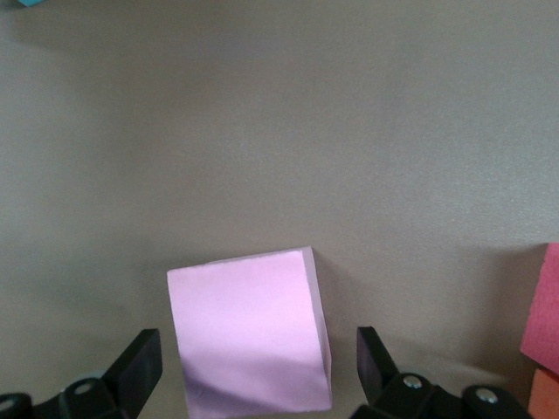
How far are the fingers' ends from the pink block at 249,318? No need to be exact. 3 cm away.
